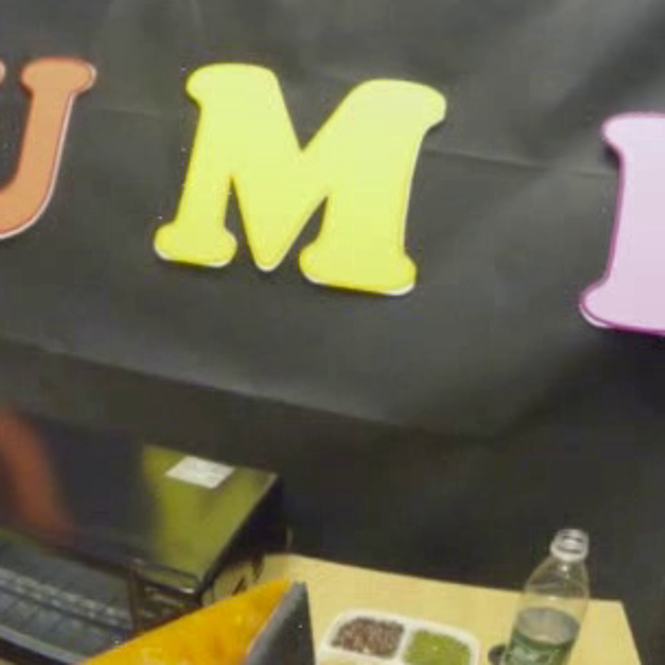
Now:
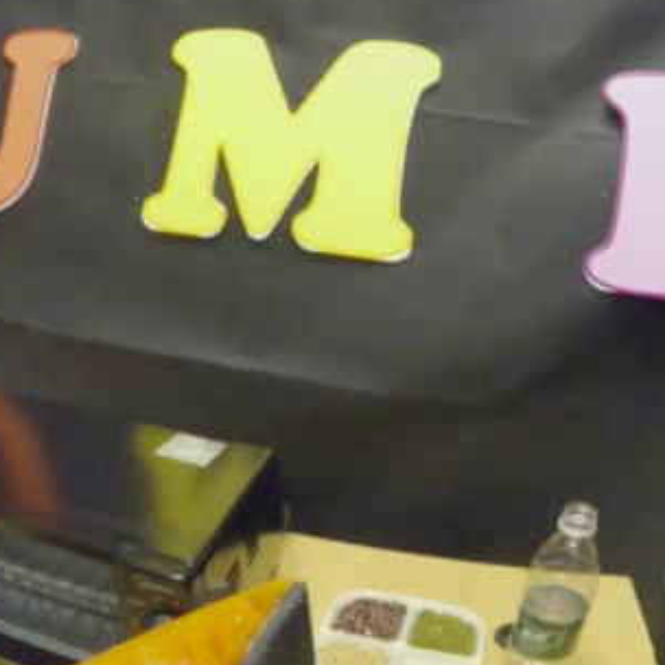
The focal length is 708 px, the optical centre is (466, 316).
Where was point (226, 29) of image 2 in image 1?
[238, 64]
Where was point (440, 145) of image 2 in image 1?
[444, 183]
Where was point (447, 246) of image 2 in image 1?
[449, 280]
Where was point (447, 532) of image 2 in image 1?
[444, 556]
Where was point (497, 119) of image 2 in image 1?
[499, 158]
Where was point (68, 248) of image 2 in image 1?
[82, 273]
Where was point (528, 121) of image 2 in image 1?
[528, 161]
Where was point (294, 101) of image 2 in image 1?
[303, 137]
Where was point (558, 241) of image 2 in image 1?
[556, 278]
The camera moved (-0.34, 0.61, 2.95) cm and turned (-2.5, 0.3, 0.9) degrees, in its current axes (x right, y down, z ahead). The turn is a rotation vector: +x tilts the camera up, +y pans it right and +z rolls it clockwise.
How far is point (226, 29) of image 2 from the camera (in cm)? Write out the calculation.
In image 1: (238, 64)
Lens distortion: too large to triangulate
Depth by eye ~ 78.1 cm
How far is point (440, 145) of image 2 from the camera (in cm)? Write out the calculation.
In image 1: (444, 183)
Lens distortion: too large to triangulate
Depth by eye ~ 78.8 cm
